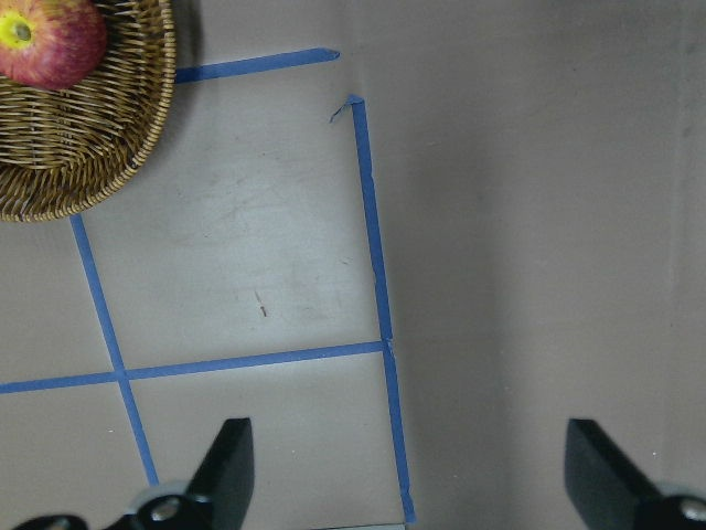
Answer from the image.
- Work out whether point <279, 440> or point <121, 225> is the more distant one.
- Point <279, 440>.
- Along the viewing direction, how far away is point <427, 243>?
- 41.4 centimetres.
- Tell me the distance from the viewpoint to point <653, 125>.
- 38.0 centimetres.
